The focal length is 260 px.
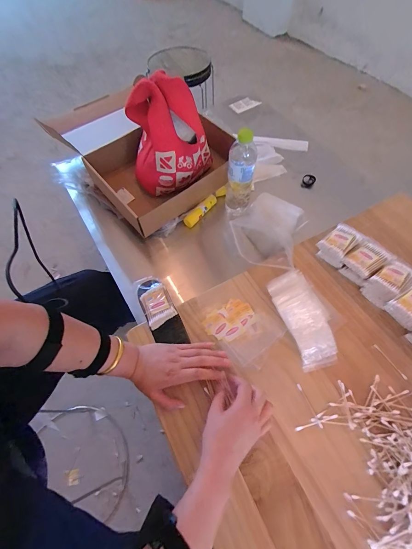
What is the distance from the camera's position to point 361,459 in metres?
0.41

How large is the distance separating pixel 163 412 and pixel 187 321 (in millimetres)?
167

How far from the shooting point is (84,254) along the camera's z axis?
1276 mm

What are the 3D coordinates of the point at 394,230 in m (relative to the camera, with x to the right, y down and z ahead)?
(0.445, -0.104, 0.623)

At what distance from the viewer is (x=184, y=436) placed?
1.437 ft

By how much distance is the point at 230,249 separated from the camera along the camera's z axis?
0.65 meters

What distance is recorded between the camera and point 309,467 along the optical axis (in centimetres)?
40.6

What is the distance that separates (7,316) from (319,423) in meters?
0.47

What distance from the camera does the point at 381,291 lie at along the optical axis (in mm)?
512

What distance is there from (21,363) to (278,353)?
0.40 metres

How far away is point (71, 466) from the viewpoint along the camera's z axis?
84.0cm

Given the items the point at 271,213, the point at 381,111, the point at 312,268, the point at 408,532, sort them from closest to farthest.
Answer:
the point at 408,532 < the point at 312,268 < the point at 271,213 < the point at 381,111

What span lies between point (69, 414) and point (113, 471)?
24.0cm

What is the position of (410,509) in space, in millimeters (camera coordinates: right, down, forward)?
(285, 327, 367)

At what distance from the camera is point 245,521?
1.219 feet

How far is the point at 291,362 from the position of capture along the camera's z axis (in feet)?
1.57

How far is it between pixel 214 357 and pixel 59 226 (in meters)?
1.21

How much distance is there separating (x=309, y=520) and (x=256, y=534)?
7.8cm

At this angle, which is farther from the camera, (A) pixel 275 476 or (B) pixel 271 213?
(B) pixel 271 213

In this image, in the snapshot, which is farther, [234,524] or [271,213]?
[271,213]

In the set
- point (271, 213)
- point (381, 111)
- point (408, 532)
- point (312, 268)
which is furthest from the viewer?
point (381, 111)

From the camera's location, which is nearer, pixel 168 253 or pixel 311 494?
pixel 311 494

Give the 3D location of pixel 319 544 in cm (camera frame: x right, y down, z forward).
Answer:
(15.7, 37.3, 36.5)
